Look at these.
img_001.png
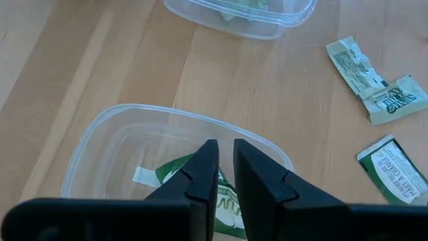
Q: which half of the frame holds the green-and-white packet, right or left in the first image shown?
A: right
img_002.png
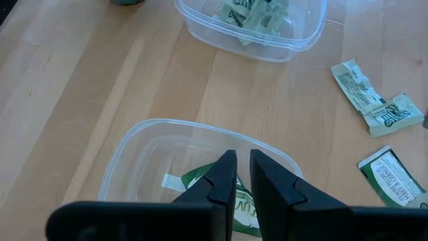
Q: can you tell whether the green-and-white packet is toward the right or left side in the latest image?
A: right
